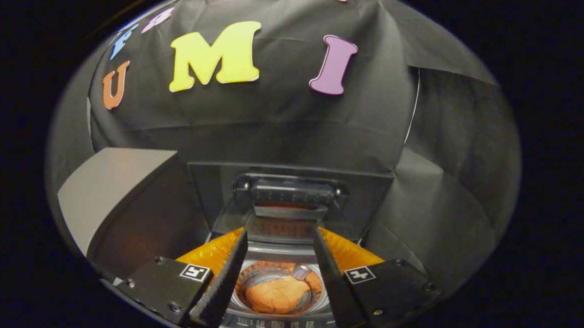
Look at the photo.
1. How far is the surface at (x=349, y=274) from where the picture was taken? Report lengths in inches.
2.4 in
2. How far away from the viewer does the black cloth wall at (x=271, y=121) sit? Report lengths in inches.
21.9 in
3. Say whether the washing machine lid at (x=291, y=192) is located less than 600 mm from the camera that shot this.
yes
